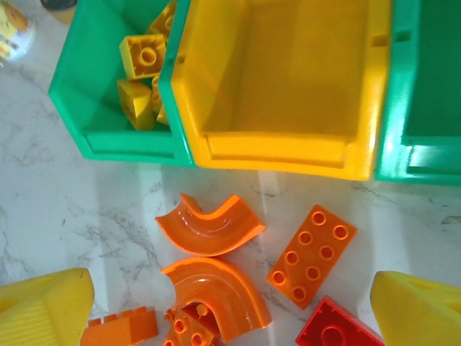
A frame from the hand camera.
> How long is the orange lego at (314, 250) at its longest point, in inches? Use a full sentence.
From one end to the other, the orange lego at (314, 250) is roughly 2.4 in.
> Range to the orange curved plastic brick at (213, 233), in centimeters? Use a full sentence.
The range from the camera to the orange curved plastic brick at (213, 233) is 21.5 cm.
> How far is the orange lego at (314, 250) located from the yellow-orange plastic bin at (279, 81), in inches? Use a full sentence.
Going straight from the orange lego at (314, 250) to the yellow-orange plastic bin at (279, 81) covers 5.4 in.
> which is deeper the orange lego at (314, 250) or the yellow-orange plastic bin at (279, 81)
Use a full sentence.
In terms of distance to the camera, between the orange lego at (314, 250) and the yellow-orange plastic bin at (279, 81) the larger belongs to the yellow-orange plastic bin.
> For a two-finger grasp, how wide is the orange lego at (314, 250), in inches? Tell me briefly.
The orange lego at (314, 250) is approximately 1.2 in in width.
